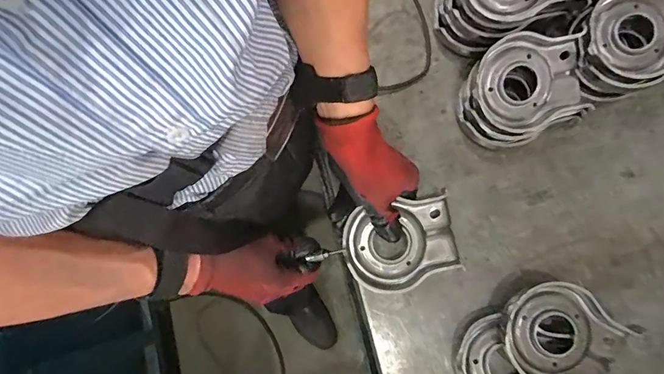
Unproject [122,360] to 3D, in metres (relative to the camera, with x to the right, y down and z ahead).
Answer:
(-0.481, 0.397, 0.909)

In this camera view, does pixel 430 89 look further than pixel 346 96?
Yes

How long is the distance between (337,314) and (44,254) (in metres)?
0.96

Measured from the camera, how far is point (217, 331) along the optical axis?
45.02 inches

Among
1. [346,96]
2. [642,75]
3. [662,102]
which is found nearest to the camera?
[346,96]

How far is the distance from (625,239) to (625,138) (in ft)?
0.41

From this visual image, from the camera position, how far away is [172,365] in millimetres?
1073

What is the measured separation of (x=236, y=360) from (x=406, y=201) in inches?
36.12

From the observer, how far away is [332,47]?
30.5 cm

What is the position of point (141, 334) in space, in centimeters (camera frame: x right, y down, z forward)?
(-48.3, 37.3, 100.5)

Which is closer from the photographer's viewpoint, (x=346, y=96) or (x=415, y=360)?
(x=346, y=96)

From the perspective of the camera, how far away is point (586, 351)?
404 mm

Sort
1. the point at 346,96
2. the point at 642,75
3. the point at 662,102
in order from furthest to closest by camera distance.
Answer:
1. the point at 662,102
2. the point at 642,75
3. the point at 346,96

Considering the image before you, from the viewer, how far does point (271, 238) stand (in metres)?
0.42

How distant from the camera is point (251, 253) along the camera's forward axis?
0.39 meters

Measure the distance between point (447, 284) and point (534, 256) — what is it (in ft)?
0.34

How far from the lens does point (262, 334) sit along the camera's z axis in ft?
3.79

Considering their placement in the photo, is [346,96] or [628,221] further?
[628,221]

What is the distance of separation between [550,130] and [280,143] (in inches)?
13.21

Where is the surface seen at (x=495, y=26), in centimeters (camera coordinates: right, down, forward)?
(18.2, -17.8, 44.0)

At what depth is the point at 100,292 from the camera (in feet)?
1.05

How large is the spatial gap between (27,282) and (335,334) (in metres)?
0.94

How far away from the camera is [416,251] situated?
1.438 ft
